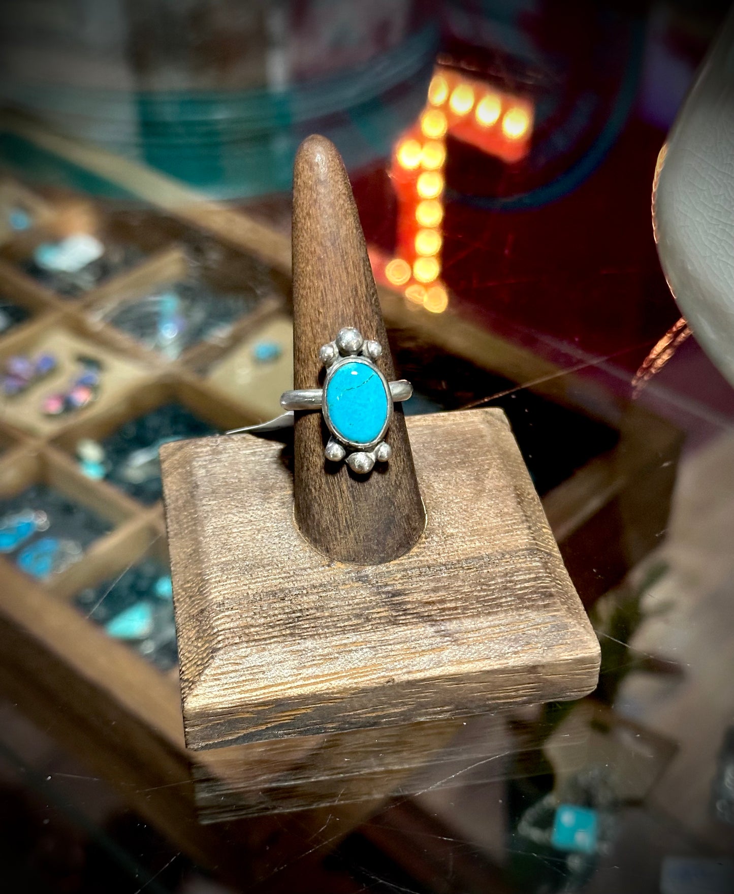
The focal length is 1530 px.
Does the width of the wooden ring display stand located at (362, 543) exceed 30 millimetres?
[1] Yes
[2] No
[1]
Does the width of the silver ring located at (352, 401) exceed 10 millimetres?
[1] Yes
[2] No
[1]
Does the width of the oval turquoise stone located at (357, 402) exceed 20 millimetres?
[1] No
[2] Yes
[1]
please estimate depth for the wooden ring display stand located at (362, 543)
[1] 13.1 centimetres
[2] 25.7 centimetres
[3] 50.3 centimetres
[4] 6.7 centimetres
[2]
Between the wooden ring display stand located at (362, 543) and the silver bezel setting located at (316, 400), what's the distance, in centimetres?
2.6 centimetres
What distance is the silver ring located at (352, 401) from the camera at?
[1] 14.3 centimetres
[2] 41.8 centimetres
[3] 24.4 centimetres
[3]
